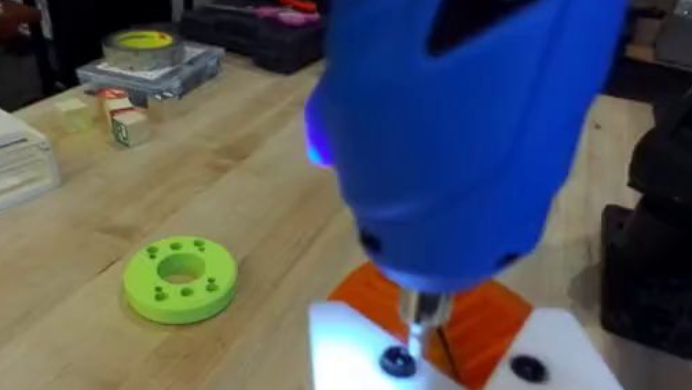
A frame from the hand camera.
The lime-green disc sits 16 inches from the camera.
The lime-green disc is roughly 3 inches across.
